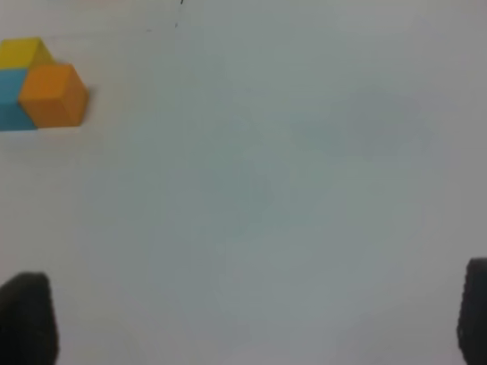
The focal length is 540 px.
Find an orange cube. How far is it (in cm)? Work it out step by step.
Location: (52, 96)
Edges: (19, 97), (86, 93)
Apparent size = sqrt((86 - 19)^2 + (97 - 93)^2) = 67 px
Physical size ≈ 5.8 cm
Depth = focal length * physical size / apparent size = 540 * 5.8 / 67 = 46.7 cm
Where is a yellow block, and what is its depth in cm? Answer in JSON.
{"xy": [19, 52], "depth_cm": 49.1}
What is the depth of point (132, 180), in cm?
43.4
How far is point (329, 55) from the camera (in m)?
0.49
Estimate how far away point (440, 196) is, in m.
0.38
